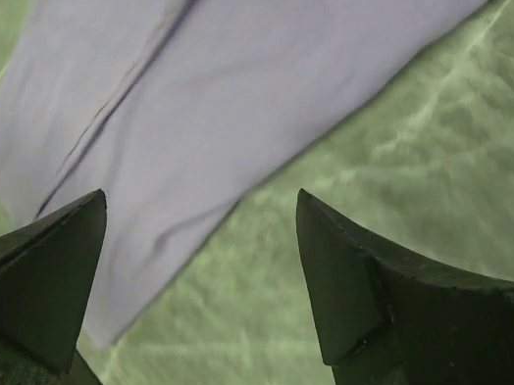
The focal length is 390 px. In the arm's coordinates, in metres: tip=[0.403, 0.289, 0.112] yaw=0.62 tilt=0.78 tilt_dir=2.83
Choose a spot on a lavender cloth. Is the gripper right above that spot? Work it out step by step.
Lavender cloth: pixel (188, 52)
Where the gripper would land: (284, 147)
Gap right in the picture ≈ -0.063 m
Gap up in the picture ≈ 0.053 m
Picture right, in the arm's axes = (cos(yaw), sin(yaw)) = (cos(0.62), sin(0.62)) = (0.814, 0.581)
Picture up, in the arm's axes = (-sin(yaw), cos(yaw)) = (-0.581, 0.814)
Move = gap right × picture right + gap up × picture up = -0.063 × (0.814, 0.581) + 0.053 × (-0.581, 0.814) = (-0.082, 0.007) m
Goal = tip + move = (0.403, 0.289) + (-0.082, 0.007) = (0.321, 0.296) m
Length of the move = √((-0.082)² + 0.007²) = 0.082 m
Lined up (within 0.02 m)? 0.082 ≥ 0.02, so no
